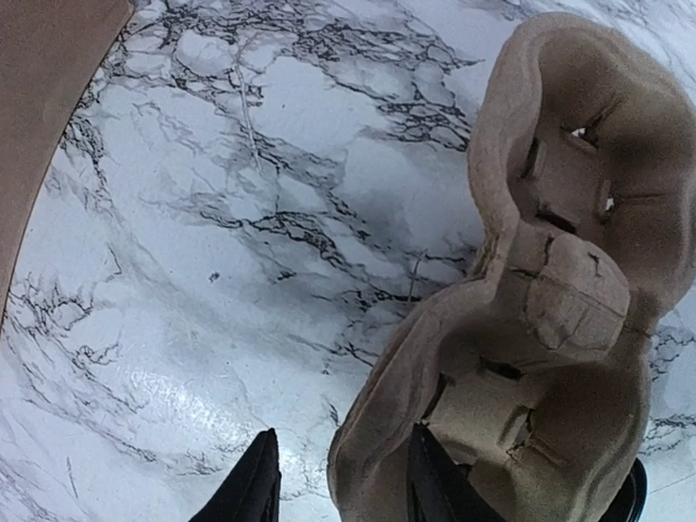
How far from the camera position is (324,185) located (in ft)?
0.516

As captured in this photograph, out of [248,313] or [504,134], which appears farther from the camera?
[248,313]

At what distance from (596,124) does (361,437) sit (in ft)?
0.510

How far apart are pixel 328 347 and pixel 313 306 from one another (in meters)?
0.018

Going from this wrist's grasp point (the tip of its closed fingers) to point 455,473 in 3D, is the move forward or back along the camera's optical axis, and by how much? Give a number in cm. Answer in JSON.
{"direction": "back", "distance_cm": 2.5}

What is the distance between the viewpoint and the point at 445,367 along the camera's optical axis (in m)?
0.139

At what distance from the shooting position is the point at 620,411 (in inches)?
3.86

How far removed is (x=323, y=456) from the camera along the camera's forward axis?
0.494 ft

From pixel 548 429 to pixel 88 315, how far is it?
0.713 feet

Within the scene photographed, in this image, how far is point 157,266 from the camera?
15.9 cm

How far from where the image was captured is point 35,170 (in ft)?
0.515

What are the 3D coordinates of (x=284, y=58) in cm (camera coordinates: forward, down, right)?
(16.2, -9.6, -2.6)

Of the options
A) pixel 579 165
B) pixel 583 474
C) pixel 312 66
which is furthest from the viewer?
pixel 312 66

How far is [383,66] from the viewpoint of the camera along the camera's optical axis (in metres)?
0.159

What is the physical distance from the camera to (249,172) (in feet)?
0.523

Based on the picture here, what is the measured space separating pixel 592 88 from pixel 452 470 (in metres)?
0.146

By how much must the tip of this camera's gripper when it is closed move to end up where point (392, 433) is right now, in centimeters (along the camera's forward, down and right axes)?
(0.4, -0.2, 1.4)

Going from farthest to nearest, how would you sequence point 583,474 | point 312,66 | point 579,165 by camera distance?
point 312,66
point 579,165
point 583,474

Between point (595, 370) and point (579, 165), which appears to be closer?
point (595, 370)

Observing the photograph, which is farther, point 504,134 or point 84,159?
point 84,159

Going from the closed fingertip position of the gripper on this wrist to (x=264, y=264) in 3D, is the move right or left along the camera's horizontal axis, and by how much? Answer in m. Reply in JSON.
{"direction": "left", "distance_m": 0.032}

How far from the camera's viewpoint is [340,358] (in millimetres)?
153

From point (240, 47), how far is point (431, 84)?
0.095m

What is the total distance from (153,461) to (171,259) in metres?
0.103

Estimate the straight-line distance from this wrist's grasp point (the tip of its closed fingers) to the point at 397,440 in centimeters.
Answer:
1.7

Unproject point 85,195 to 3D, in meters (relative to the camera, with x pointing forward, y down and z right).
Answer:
(0.164, -0.033, -0.132)

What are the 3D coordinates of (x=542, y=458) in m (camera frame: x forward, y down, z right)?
(0.119, 0.079, 0.080)
